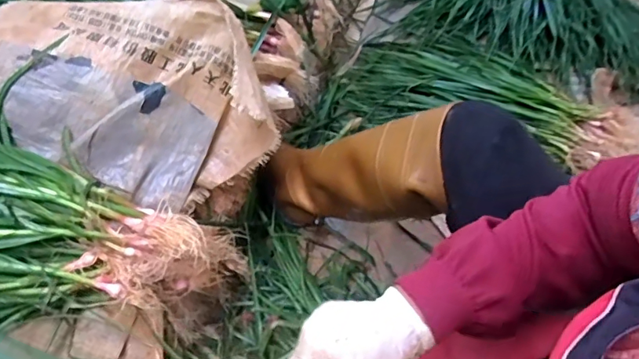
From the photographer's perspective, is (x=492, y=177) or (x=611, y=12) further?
(x=611, y=12)

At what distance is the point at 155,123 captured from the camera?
0.652 m

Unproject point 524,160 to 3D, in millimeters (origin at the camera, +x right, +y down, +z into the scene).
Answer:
(212, -20, 520)

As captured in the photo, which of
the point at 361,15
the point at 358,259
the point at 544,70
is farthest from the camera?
the point at 361,15

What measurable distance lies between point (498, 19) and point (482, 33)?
0.241ft

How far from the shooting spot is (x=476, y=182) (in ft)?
1.715

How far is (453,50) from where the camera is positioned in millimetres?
1156

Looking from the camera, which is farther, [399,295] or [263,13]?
[263,13]

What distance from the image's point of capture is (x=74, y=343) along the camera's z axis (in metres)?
0.554

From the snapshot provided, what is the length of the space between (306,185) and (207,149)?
16.8 cm

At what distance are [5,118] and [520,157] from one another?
2.024ft

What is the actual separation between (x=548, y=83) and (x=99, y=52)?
98.6 cm

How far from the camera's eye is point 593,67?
3.901 ft

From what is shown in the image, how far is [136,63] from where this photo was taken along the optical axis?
64.3 cm

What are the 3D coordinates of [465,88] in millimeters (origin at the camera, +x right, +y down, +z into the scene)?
(295, -184, 1004)

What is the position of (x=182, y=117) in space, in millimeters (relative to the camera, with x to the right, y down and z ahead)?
(-186, -84, 660)

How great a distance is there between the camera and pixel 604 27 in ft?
3.904

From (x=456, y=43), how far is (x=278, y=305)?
0.760 metres

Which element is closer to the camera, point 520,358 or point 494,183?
point 520,358

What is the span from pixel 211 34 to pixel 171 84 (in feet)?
0.325

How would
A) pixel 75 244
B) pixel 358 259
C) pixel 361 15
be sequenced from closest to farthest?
pixel 75 244, pixel 358 259, pixel 361 15

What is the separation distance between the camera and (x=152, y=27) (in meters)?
0.647

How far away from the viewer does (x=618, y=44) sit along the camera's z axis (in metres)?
1.199
